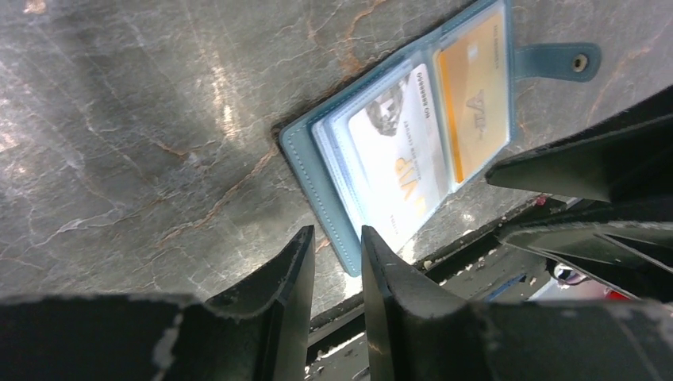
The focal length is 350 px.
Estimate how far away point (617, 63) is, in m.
0.324
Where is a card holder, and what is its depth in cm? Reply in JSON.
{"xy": [318, 143], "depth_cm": 14.4}
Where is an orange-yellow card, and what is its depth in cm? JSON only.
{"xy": [471, 63], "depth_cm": 18.6}
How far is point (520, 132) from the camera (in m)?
0.261
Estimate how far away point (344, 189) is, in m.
0.161
